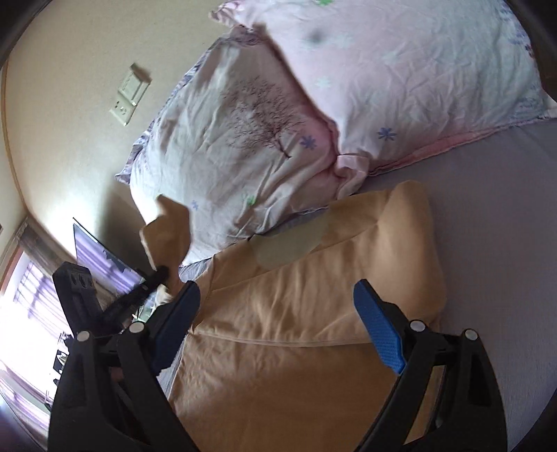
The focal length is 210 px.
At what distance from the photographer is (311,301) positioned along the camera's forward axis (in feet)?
0.799

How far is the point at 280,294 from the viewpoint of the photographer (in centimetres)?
28.6

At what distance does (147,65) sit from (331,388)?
2.228 feet

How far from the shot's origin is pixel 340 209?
0.306 m

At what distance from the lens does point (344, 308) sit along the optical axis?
0.208 meters

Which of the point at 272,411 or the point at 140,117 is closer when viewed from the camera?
the point at 272,411

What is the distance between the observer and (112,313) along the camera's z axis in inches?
6.61

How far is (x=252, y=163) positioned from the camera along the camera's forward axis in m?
0.333

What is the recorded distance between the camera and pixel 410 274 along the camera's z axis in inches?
6.64

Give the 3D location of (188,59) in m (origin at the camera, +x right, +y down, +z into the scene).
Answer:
(-0.193, -0.366, 0.330)

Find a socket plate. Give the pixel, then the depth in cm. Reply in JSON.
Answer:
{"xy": [131, 94], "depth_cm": 39.1}

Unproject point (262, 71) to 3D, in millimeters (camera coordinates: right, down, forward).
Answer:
(-23, -237, 264)

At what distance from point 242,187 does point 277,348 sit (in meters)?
0.253

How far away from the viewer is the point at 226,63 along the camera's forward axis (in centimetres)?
25.6

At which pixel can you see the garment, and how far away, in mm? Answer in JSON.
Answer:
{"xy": [313, 313], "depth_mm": 230}

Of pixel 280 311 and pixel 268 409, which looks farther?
pixel 280 311

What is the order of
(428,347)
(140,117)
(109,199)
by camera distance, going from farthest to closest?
(109,199) > (140,117) > (428,347)

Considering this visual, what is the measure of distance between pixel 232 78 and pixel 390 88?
0.740 ft

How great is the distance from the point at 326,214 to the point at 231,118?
0.212 meters
